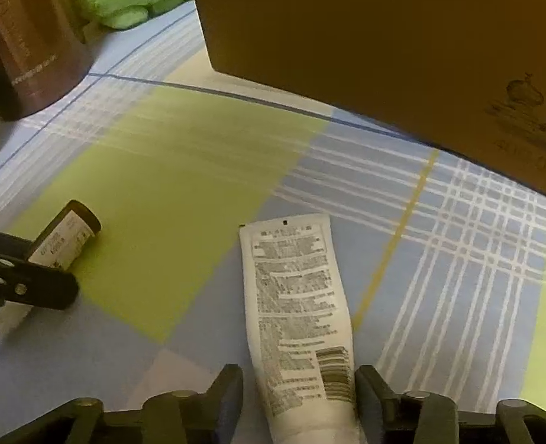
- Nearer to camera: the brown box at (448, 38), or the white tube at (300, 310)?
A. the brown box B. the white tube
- B
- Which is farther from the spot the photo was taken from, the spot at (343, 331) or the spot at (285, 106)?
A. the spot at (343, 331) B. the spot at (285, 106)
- B
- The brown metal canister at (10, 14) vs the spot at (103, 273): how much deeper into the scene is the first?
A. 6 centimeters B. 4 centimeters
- A
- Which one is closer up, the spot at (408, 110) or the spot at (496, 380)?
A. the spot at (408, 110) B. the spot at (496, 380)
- B
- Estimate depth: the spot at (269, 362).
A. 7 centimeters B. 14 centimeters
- B
